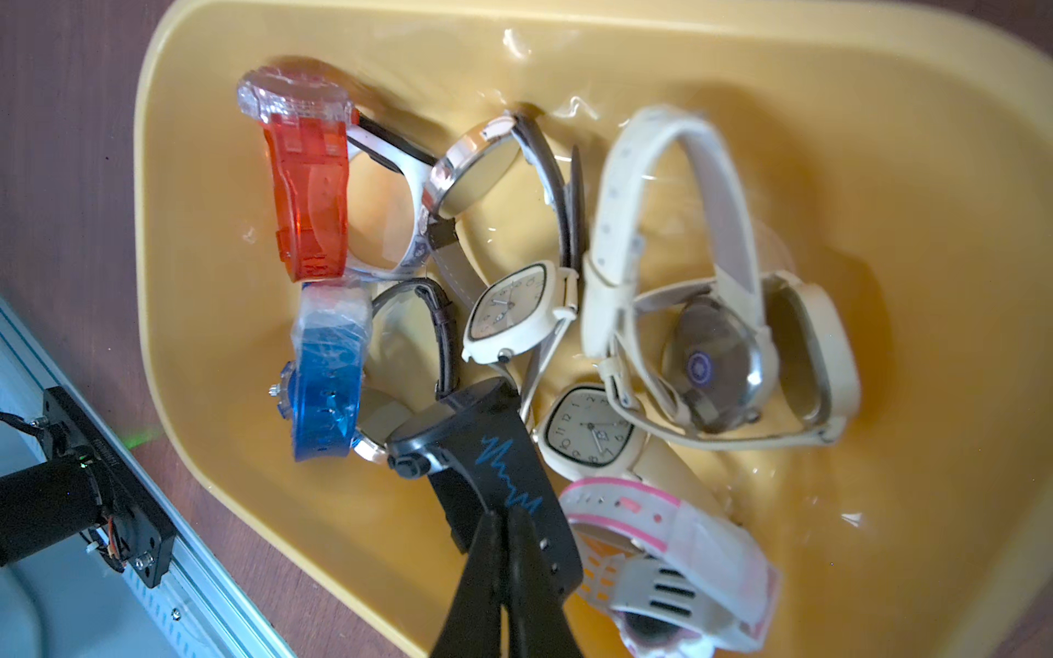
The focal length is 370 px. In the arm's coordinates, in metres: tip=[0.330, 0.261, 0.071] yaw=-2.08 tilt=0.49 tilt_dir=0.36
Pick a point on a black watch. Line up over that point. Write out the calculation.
Black watch: pixel (474, 432)
Where the gripper would land: (551, 466)
Error right in the image ≈ -0.017 m
Error up in the image ≈ 0.019 m
Image right, in the arm's axes = (cos(yaw), sin(yaw)) = (cos(-2.08), sin(-2.08)) = (-0.487, -0.873)
Image up, in the arm's axes = (-sin(yaw), cos(yaw)) = (0.873, -0.487)
Move = error right · image right + error up · image up = -0.017 · (-0.487, -0.873) + 0.019 · (0.873, -0.487) = (0.025, 0.006) m
Target = tip + move = (0.330, 0.261) + (0.025, 0.006) = (0.355, 0.267) m
Length of the move = √(0.025² + 0.006²) = 0.026 m
Lined up before the move (within 0.02 m)? 0.026 ≥ 0.02, so no
